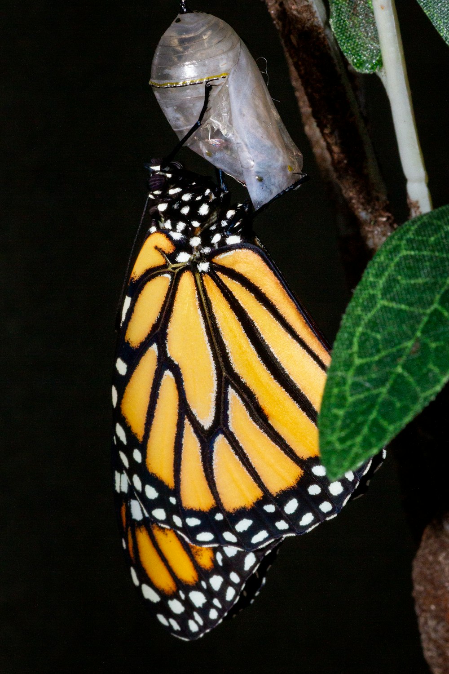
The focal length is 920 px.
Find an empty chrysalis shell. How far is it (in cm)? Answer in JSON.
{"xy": [229, 107], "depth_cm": 12.1}
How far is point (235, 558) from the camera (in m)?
0.15
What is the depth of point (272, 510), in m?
0.14
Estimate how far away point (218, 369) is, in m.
0.14
